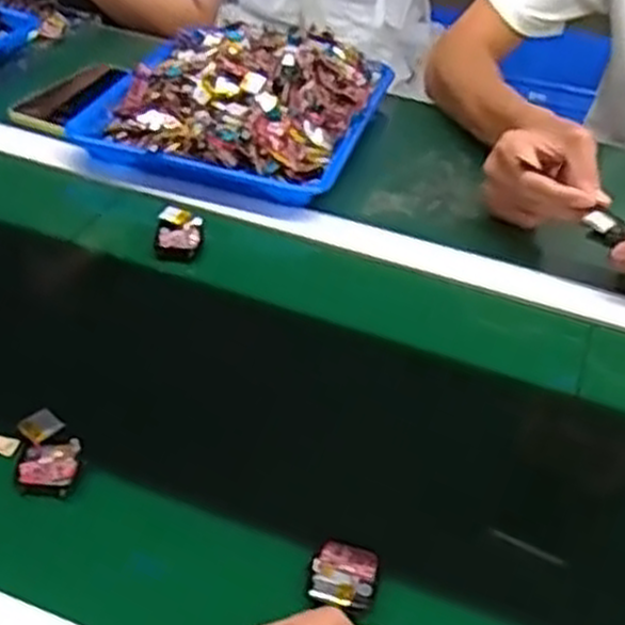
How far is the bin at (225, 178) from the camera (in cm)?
82.1
